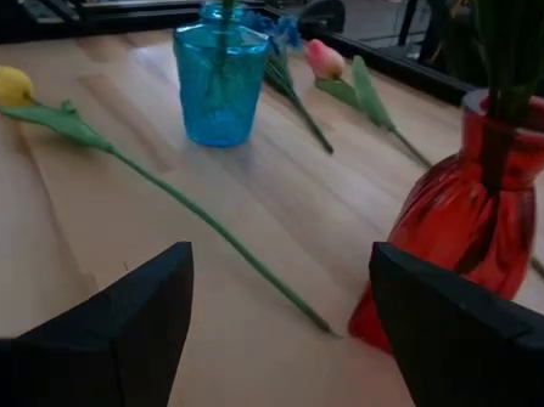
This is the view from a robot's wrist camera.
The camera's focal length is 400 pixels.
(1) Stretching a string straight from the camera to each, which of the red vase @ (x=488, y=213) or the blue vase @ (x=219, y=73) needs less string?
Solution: The red vase
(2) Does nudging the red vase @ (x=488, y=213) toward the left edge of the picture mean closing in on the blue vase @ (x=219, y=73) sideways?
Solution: Yes
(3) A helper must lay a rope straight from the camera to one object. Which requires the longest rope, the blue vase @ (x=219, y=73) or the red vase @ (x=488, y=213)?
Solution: The blue vase
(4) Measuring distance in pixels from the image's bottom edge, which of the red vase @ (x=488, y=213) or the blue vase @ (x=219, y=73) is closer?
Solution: The red vase
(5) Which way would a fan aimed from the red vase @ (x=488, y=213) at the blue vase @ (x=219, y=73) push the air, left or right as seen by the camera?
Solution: Left
